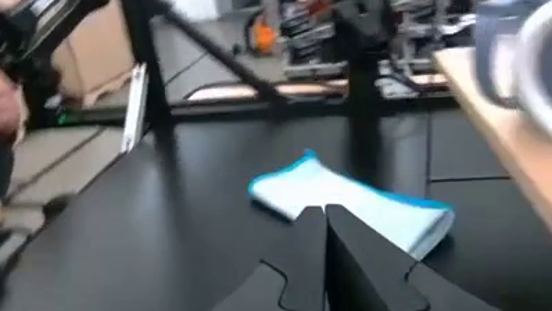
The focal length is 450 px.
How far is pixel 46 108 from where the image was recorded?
2.863ft

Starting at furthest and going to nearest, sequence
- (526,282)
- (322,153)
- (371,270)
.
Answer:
1. (322,153)
2. (526,282)
3. (371,270)

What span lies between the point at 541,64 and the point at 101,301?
1.242ft

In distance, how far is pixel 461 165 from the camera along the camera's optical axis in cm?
52.2

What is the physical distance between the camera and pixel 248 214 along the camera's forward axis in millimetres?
494

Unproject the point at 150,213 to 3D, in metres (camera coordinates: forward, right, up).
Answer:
(0.527, -0.147, -0.067)

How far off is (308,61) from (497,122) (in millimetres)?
312

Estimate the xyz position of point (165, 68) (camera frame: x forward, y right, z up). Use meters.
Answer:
(0.789, -0.194, 0.153)

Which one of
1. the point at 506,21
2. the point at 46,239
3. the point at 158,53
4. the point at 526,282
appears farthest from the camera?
the point at 158,53

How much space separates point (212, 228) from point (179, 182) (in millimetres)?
131

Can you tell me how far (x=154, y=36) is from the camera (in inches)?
29.69

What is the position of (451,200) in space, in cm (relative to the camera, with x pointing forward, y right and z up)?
(46.1, 18.0, -4.6)

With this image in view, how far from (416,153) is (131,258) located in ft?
1.179

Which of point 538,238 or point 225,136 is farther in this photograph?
point 225,136

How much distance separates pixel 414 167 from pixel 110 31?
12.373ft

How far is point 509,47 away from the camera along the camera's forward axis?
0.230m

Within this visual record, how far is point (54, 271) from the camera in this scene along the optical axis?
447 millimetres

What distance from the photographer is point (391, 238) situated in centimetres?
39.5

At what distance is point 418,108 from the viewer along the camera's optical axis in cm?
70.3

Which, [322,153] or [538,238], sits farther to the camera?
[322,153]

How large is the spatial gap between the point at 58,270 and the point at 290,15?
2157mm

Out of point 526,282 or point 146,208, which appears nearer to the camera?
point 526,282

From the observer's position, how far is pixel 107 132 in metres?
0.892
